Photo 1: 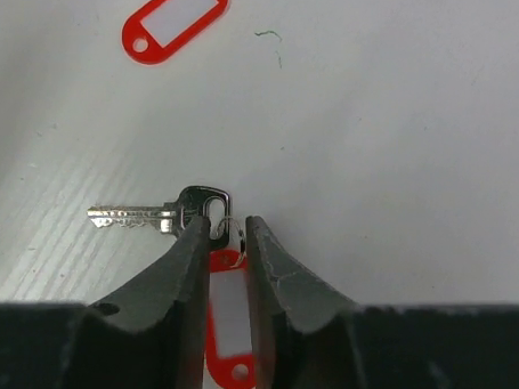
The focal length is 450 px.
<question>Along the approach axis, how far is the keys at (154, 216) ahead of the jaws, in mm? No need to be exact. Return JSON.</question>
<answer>{"result_mm": 10}</answer>
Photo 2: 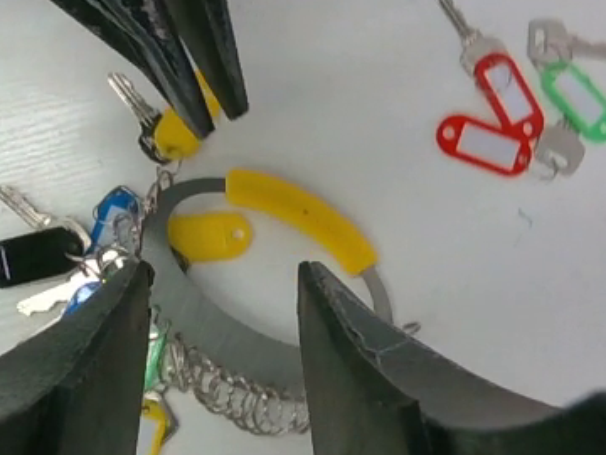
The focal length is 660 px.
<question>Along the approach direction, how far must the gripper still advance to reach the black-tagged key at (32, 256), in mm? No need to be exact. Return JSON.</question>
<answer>{"result_mm": 88}</answer>
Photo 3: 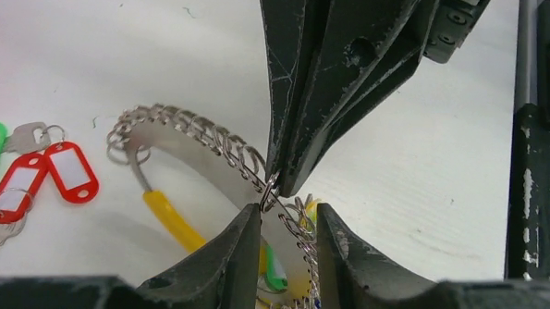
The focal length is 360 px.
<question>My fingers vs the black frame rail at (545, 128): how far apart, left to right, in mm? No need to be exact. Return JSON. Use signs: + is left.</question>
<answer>{"left_mm": -228}</answer>
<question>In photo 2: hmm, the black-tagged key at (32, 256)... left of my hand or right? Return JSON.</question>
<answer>{"result": "left"}</answer>
